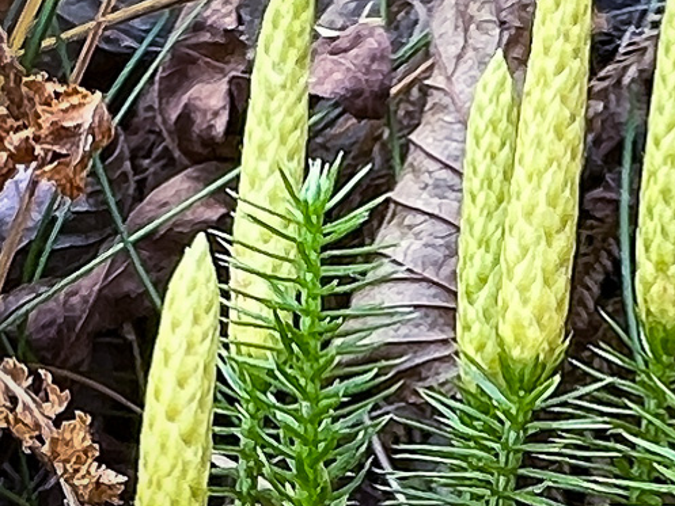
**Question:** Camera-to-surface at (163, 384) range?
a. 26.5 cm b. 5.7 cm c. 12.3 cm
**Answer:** c. 12.3 cm

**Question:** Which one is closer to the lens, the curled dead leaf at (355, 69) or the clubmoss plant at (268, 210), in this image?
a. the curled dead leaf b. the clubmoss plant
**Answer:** b. the clubmoss plant

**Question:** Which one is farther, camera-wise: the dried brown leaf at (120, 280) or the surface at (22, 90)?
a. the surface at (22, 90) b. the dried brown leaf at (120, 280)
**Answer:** b. the dried brown leaf at (120, 280)

